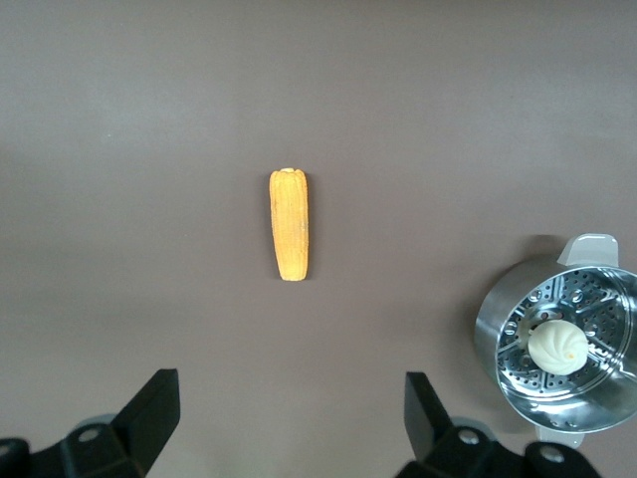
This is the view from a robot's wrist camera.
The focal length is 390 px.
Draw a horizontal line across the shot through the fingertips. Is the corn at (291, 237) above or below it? Above.
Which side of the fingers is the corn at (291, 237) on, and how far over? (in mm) 26 millimeters to the left.
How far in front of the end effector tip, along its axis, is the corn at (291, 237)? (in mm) Approximately 368 millimeters.
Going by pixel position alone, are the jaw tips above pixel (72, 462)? Yes.
